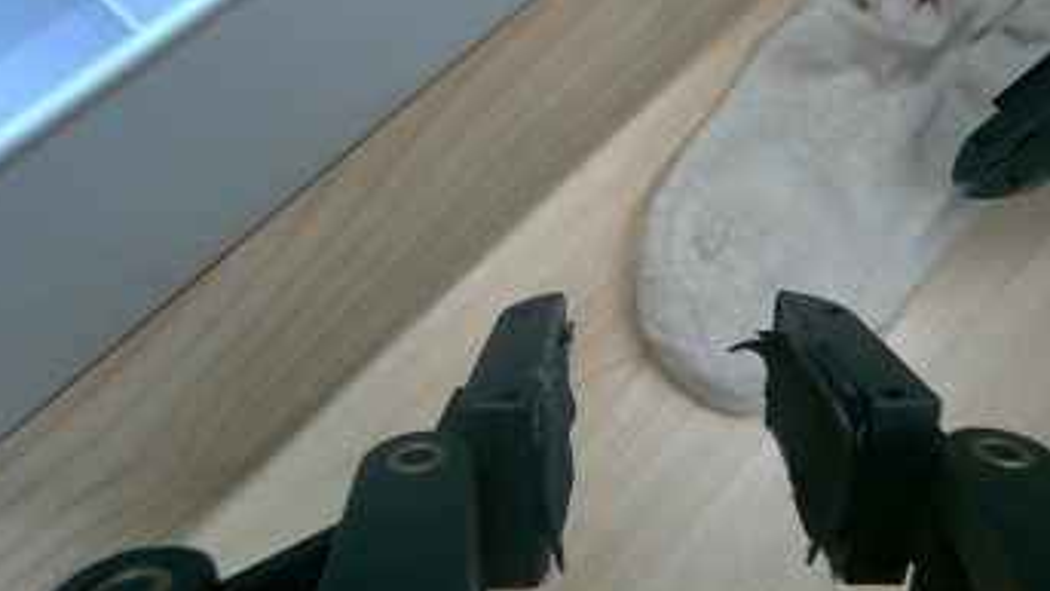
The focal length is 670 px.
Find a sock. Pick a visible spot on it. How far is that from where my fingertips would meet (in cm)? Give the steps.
Where the fingertips would meet: at (654, 329), depth ≈ 10.8 cm
Sock: at (803, 188), depth ≈ 20.2 cm
Forward = object depth − fingertip depth = 20.2 − 10.8 = 9.4 cm
Right of the fingertips ≈ 5.0 cm
Down from the fingertips ≈ -4.7 cm
Total distance = √(forward² + right² + down²) = √(9.4² + 5.0² + (-4.7)²) = 11.6 cm
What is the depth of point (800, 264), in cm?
19.7
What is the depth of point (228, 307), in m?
0.165
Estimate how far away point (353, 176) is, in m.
0.177
